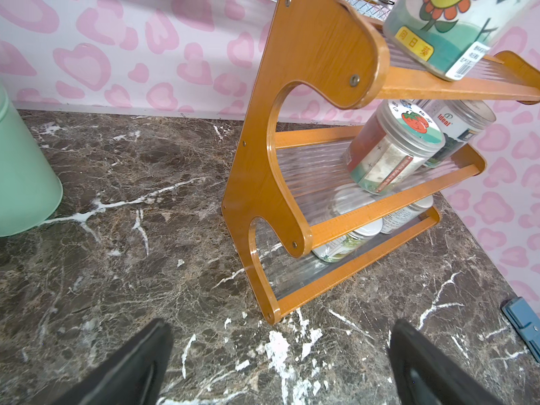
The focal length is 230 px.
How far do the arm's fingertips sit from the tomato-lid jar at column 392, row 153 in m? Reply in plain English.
The distance separating the tomato-lid jar at column 392, row 153 from the fingertips is 0.230 m.
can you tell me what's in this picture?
a small orange-brown wooden rack holding several jars stands on a dark marbled surface, with a pale green container off to the left and a pink heart pattern behind.
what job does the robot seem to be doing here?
handling jars on a small rack
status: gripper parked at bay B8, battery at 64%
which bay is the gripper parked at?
the gripper is parked at bay B8.
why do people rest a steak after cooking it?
resting helps the meat hold on to its juices when you cut it.
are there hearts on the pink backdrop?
yes, there are
